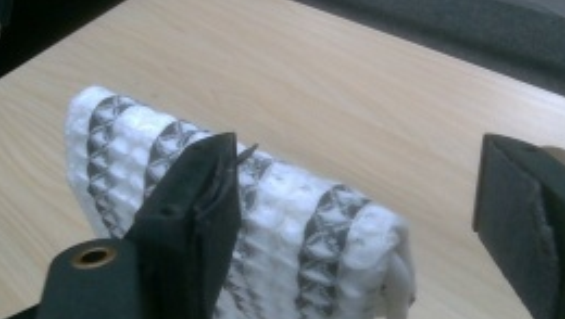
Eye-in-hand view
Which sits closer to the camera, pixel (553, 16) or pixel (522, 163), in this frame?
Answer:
Pixel (522, 163).
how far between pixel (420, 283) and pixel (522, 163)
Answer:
25.8 cm.
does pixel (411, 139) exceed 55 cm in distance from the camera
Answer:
Nope.
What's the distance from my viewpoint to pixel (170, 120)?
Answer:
17.7 cm.
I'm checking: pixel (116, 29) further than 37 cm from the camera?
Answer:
Yep.
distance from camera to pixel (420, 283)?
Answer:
32.2 cm.
